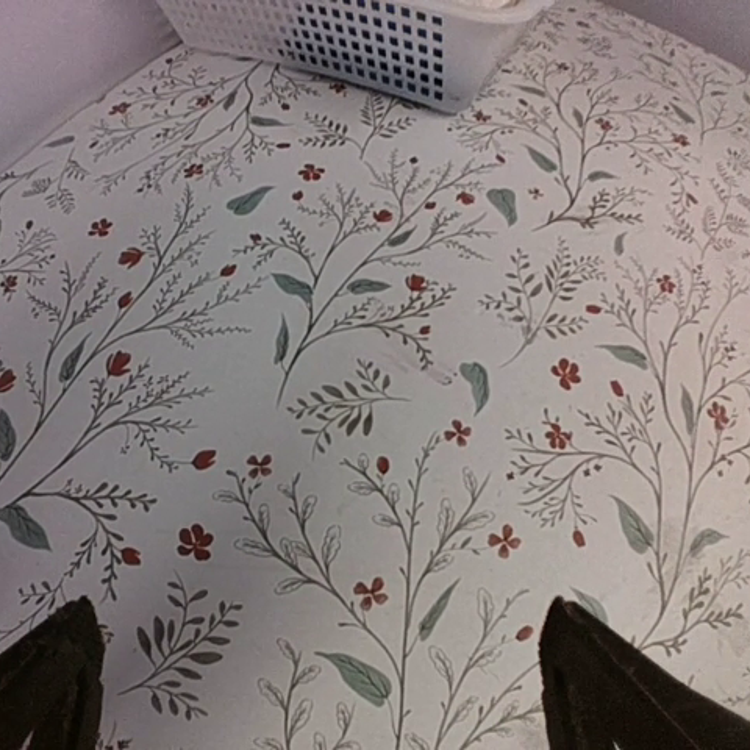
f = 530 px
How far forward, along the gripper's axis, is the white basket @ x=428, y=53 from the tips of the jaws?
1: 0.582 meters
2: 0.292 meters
2
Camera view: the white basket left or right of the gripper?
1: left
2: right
2
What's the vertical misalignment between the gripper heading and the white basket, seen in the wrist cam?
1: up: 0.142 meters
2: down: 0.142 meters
1
